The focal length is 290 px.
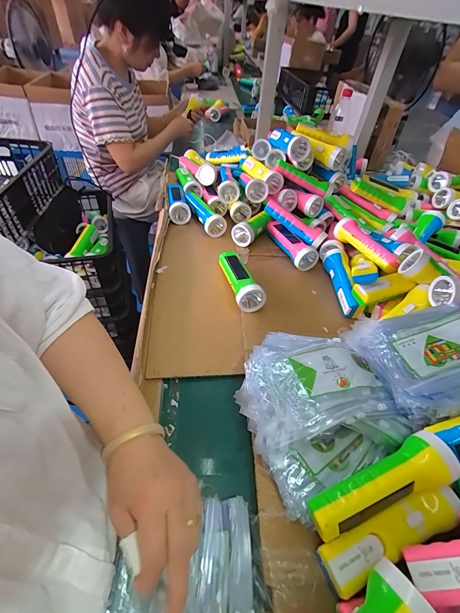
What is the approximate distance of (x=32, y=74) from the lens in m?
1.445

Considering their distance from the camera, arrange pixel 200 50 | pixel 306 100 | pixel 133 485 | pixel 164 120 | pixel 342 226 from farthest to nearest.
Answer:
pixel 200 50 > pixel 306 100 > pixel 164 120 > pixel 342 226 > pixel 133 485

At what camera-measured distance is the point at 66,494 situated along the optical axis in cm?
26.2

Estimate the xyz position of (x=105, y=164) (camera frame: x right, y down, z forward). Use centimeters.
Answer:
(-46.1, -52.6, 107.4)

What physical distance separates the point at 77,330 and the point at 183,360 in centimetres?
18.3

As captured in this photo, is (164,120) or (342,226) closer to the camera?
(342,226)

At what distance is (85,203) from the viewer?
1036 millimetres

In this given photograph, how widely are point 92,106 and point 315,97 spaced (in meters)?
1.202

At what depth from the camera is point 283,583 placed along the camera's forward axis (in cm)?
29.4

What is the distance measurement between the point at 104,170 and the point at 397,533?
1260 millimetres

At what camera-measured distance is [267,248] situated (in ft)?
2.271

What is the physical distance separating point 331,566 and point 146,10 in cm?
145.3

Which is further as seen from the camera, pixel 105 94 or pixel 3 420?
pixel 105 94

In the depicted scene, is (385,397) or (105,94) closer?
(385,397)

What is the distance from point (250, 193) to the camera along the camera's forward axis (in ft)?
2.308

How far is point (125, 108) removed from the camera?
979 millimetres

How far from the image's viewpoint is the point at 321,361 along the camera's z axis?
0.410m

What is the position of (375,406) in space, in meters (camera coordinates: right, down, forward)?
(0.177, 0.121, 0.352)

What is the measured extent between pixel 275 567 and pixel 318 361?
0.234 meters

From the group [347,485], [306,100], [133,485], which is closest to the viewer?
[133,485]

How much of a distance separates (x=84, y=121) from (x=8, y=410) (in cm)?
106.0

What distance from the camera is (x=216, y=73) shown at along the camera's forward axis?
6.698ft

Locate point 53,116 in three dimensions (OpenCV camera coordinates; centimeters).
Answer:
(-80.5, -87.0, 132.6)
